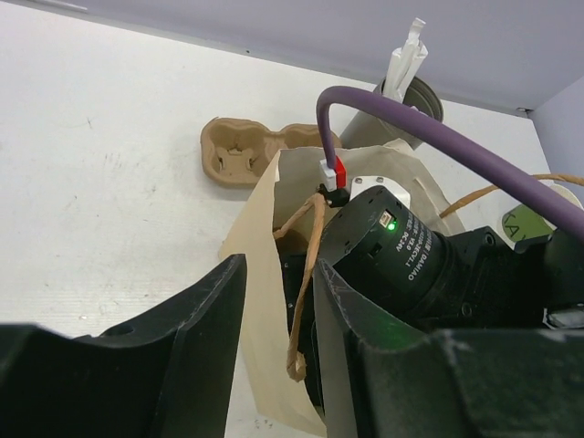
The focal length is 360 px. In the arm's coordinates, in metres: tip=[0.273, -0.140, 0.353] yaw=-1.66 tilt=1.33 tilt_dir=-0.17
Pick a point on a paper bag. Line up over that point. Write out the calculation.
Paper bag: at (396, 155)
Spot straight below the gripper: (198, 344)
Offset right in the image ≈ 0.113 m
Offset up in the image ≈ 0.125 m
Image right, in the arm's axes = (cos(yaw), sin(yaw)) = (cos(-1.66), sin(-1.66)) = (-0.089, -0.996)
Image up, in the arm's axes = (-sin(yaw), cos(yaw)) = (0.996, -0.089)
Move = offset right * image right + offset up * image up = 0.113 * (-0.089, -0.996) + 0.125 * (0.996, -0.089) = (0.114, -0.124) m
Goal = tip + move = (0.273, -0.140) + (0.114, -0.124) = (0.387, -0.264) m
Distance to move = sqrt(0.114^2 + (-0.124)^2) = 0.168 m
Lined up before the move (within 0.02 m)? 0.168 >= 0.02, so no
